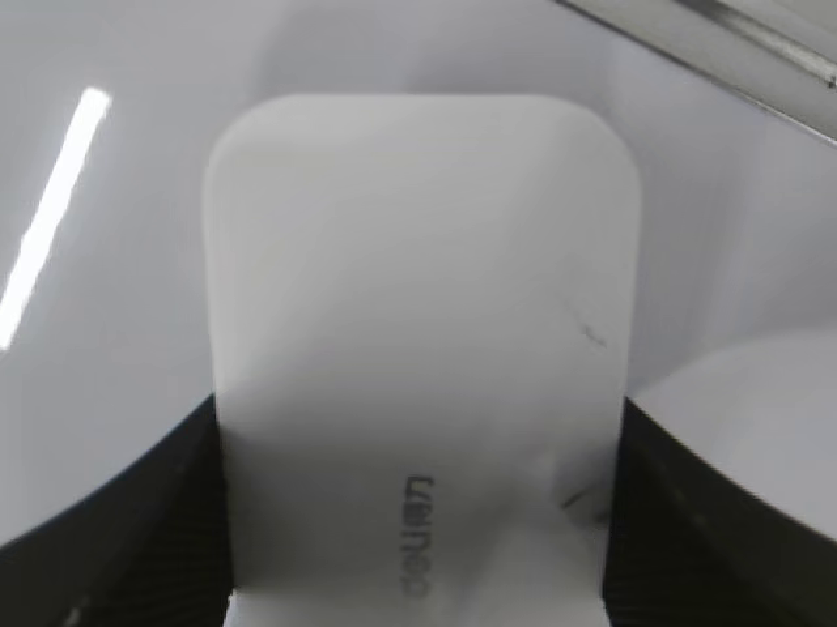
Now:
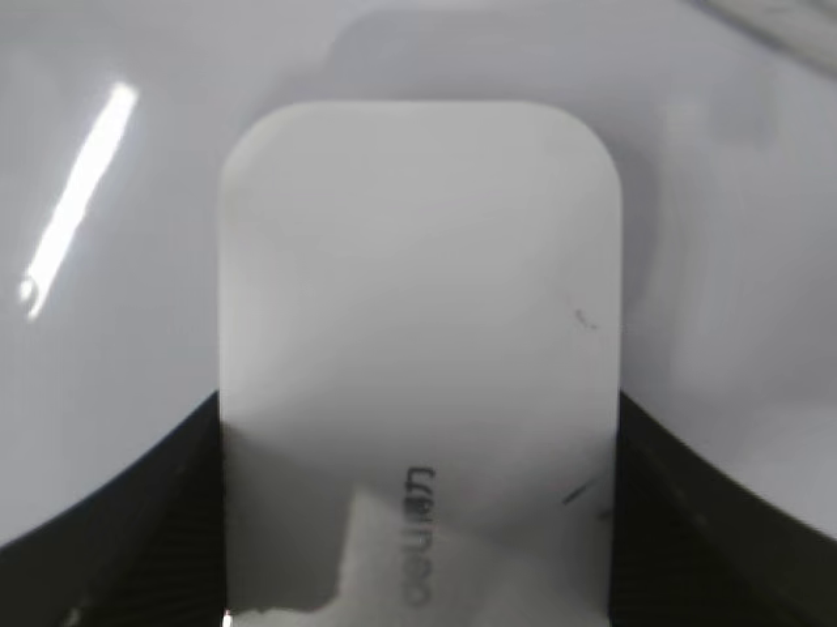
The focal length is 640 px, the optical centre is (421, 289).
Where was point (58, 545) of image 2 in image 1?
on the gripper
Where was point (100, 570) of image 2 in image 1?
on the gripper
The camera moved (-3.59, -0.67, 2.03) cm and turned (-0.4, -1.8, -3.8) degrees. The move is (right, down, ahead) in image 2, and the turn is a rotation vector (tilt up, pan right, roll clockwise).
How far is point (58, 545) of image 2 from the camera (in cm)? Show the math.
Same point in image 1: it moves with the camera, so can't triangulate
Depth by eye ≈ 7.1 cm
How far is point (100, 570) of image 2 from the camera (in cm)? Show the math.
Same point in image 1: it moves with the camera, so can't triangulate
Depth by eye ≈ 6.7 cm
